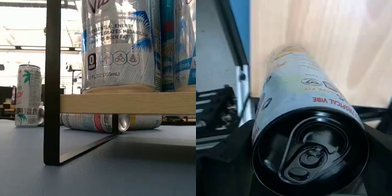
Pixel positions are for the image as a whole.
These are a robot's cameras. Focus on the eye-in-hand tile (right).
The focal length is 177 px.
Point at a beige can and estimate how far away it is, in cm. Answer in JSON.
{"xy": [304, 120], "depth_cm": 7.6}
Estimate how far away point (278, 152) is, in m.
0.081
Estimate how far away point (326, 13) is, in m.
0.187
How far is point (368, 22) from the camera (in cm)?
19.2
